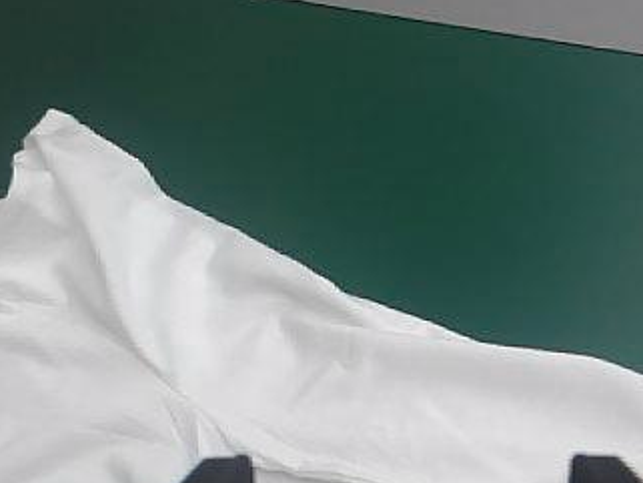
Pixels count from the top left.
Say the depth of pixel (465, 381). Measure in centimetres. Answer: 55.3 cm
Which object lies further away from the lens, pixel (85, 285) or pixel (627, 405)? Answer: pixel (85, 285)
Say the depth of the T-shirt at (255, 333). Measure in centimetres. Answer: 60.8 cm
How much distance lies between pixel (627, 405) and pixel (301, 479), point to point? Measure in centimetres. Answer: 18.2 cm
